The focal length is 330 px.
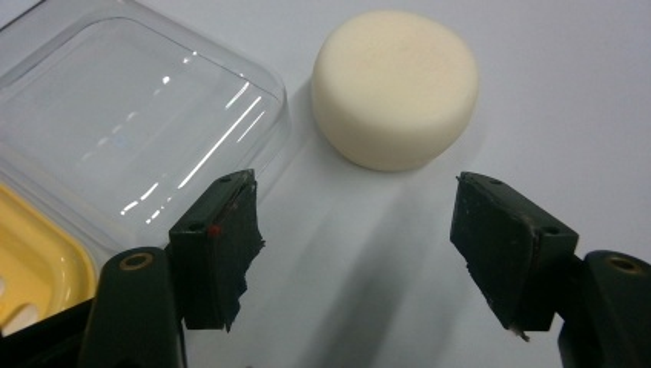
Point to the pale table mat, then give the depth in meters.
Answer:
(538, 92), 0.166 meters

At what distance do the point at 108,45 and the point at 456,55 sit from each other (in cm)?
17.5

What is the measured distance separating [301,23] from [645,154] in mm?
180

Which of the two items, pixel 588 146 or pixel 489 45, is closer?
pixel 588 146

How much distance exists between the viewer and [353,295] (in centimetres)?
12.7

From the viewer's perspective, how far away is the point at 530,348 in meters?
0.12

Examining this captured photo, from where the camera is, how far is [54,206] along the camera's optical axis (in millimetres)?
139

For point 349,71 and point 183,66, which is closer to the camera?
point 349,71

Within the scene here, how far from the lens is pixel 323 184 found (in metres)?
0.14

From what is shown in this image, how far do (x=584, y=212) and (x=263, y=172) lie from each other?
0.14 m

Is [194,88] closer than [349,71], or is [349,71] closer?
[349,71]

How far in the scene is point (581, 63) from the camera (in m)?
0.17

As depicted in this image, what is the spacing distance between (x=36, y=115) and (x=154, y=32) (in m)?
0.07

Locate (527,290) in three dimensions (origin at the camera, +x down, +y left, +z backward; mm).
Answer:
(22, -43, -70)

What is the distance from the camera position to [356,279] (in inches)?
5.10

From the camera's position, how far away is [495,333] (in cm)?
12.2

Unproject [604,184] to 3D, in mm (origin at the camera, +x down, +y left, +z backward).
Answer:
(0, -123, -146)

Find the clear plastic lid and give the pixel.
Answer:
[131, 131]

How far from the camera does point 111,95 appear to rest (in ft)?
0.53
